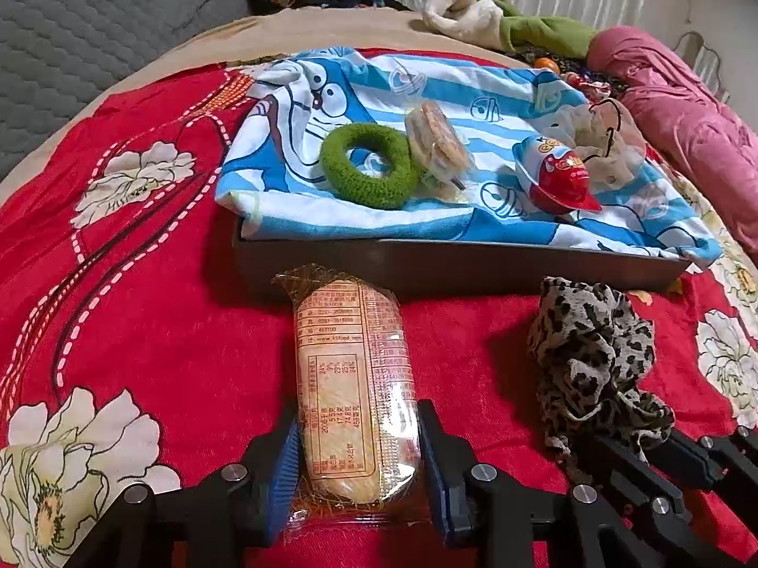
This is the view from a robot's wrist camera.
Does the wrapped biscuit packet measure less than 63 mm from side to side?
yes
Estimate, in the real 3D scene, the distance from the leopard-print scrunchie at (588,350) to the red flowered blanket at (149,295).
approximately 190 mm
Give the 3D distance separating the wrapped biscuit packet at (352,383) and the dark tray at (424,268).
approximately 64 mm
